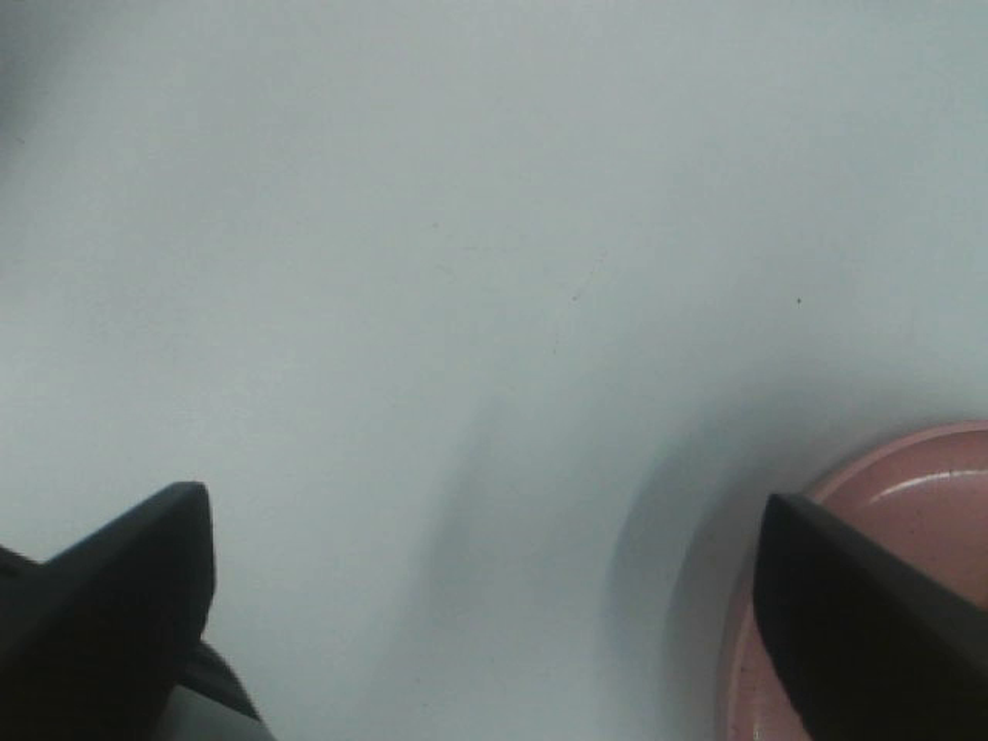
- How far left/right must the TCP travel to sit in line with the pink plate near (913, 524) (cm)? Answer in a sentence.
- To be in line with the pink plate near (913, 524), the fingertips should slide 15.1 cm to the right.
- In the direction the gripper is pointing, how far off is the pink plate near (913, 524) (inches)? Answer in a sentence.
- For the fingertips to be even with the pink plate near (913, 524), the arm must advance 5.2 in.
